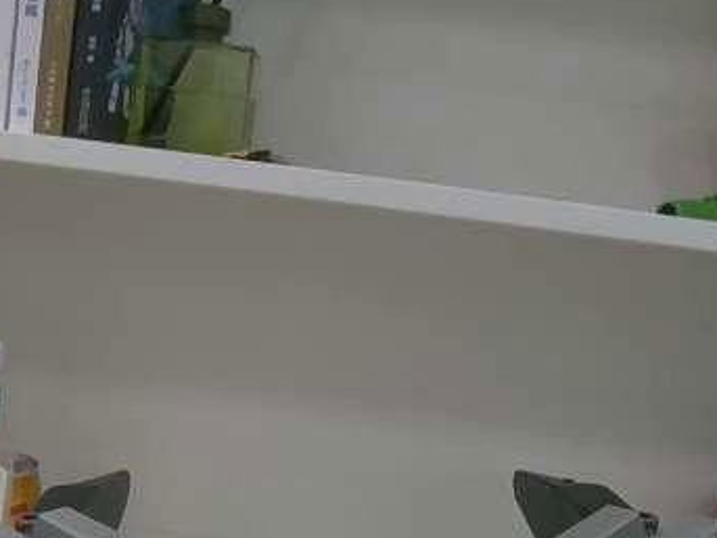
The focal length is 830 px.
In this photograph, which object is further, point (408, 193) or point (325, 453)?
point (325, 453)

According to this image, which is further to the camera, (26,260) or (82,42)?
(26,260)

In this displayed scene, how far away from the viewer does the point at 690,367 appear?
79.0cm

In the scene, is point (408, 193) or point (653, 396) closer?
point (408, 193)

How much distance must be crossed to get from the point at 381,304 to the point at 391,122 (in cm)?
16.5

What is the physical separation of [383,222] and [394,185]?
9.53 inches

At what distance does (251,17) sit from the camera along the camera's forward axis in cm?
74.0

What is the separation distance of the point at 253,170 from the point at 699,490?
551 millimetres

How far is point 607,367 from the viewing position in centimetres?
78.4

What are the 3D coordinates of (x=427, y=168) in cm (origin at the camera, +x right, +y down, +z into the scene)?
(6.1, -9.0, 75.8)

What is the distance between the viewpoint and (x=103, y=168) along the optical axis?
0.50m

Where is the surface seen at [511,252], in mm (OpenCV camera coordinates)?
(138, -15, 771)

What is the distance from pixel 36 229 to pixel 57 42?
243 mm

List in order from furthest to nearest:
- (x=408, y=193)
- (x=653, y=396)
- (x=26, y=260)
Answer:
(x=653, y=396) > (x=26, y=260) > (x=408, y=193)

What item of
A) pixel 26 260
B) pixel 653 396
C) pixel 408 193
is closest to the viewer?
pixel 408 193

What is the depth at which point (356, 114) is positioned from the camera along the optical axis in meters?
0.75

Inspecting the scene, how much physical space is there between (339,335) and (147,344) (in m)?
0.18

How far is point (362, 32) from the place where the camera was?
0.75m

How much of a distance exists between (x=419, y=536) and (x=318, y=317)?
0.23 metres

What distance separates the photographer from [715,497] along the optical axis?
79.9 centimetres

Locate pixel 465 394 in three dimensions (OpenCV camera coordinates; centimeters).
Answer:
(9.8, 11.7, 77.7)

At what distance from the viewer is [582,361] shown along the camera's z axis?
782 millimetres

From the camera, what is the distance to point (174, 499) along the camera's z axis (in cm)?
76.4
